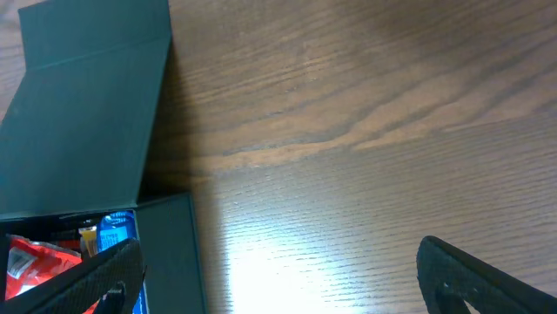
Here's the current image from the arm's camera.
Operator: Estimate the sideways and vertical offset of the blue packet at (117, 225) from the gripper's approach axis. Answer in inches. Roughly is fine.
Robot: left: 5, down: 3
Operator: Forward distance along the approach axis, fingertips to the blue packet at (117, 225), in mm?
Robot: 107
